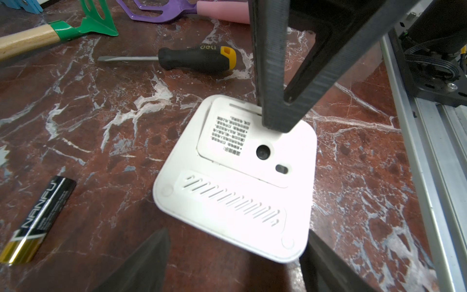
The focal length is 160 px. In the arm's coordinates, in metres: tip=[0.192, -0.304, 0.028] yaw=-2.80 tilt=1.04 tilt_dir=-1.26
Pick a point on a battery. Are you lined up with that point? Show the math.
Battery: pixel (41, 218)
Going straight down, the gripper lands at: (233, 237)
Offset right in the image ≈ -0.121 m
Offset up in the image ≈ 0.011 m
Image right, in the arm's axes = (cos(yaw), sin(yaw)) = (cos(-2.80), sin(-2.80)) = (-0.942, -0.335)
Image up, in the arm's axes = (-sin(yaw), cos(yaw)) = (0.335, -0.942)
Move = offset right * image right + offset up * image up = -0.121 * (-0.942, -0.335) + 0.011 * (0.335, -0.942) = (0.118, 0.030) m
Goal = tip + move = (0.192, -0.304) + (0.118, 0.030) = (0.310, -0.274) m
Length of the move = sqrt(0.118^2 + 0.030^2) = 0.122 m
Lined up (within 0.02 m)? 0.122 >= 0.02, so no
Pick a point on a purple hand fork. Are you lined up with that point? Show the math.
Purple hand fork: pixel (226, 10)
Going straight down, the gripper lands at: (233, 237)
Offset right in the image ≈ -0.009 m
Offset up in the image ≈ 0.283 m
Image right, in the arm's axes = (cos(yaw), sin(yaw)) = (cos(-2.80), sin(-2.80)) = (-0.942, -0.335)
Image up, in the arm's axes = (-sin(yaw), cos(yaw)) = (0.335, -0.942)
Move = offset right * image right + offset up * image up = -0.009 * (-0.942, -0.335) + 0.283 * (0.335, -0.942) = (0.103, -0.264) m
Goal = tip + move = (0.192, -0.304) + (0.103, -0.264) = (0.295, -0.568) m
Length of the move = sqrt(0.103^2 + (-0.264)^2) = 0.283 m
Lined up (within 0.02 m)? 0.283 >= 0.02, so no
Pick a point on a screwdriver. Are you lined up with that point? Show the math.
Screwdriver: pixel (205, 58)
Going straight down, the gripper lands at: (233, 237)
Offset right in the image ≈ -0.029 m
Offset up in the image ≈ 0.162 m
Image right, in the arm's axes = (cos(yaw), sin(yaw)) = (cos(-2.80), sin(-2.80)) = (-0.942, -0.335)
Image up, in the arm's axes = (-sin(yaw), cos(yaw)) = (0.335, -0.942)
Move = offset right * image right + offset up * image up = -0.029 * (-0.942, -0.335) + 0.162 * (0.335, -0.942) = (0.082, -0.143) m
Goal = tip + move = (0.192, -0.304) + (0.082, -0.143) = (0.274, -0.447) m
Length of the move = sqrt(0.082^2 + (-0.143)^2) = 0.165 m
Lined up (within 0.02 m)? 0.165 >= 0.02, so no
